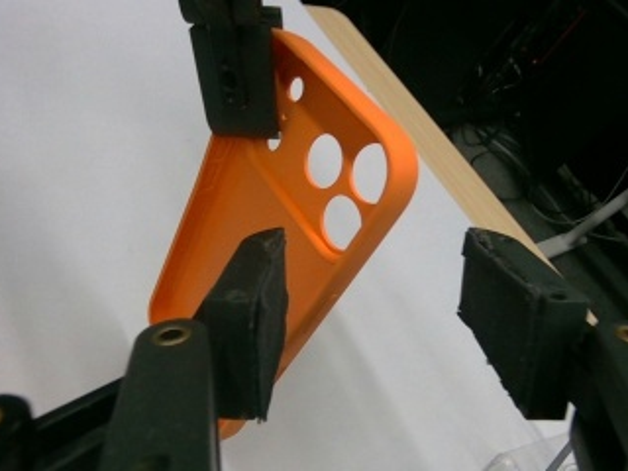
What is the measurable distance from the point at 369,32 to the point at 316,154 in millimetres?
1342

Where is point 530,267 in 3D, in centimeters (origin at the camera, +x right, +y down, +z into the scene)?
(4.1, 0.6, 7.8)

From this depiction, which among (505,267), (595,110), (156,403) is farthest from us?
(595,110)

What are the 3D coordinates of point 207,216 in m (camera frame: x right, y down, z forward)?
(-0.044, -0.008, 0.181)

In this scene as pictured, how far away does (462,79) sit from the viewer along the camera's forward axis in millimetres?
1506

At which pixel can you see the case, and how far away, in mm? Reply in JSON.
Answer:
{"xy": [260, 209], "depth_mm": 157}

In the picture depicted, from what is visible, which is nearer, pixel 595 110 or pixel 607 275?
pixel 595 110

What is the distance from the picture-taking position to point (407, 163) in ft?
0.334

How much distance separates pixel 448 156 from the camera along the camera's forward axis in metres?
0.502

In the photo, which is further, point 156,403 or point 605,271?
point 605,271

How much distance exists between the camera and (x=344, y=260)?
0.111 m

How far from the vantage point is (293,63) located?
0.435 feet

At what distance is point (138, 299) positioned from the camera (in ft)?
0.840

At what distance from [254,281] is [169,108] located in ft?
1.047

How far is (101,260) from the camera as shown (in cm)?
26.1

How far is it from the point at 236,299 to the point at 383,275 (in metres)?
0.272

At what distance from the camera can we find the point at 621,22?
32.20 inches

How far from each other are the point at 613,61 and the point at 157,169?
163.5 centimetres
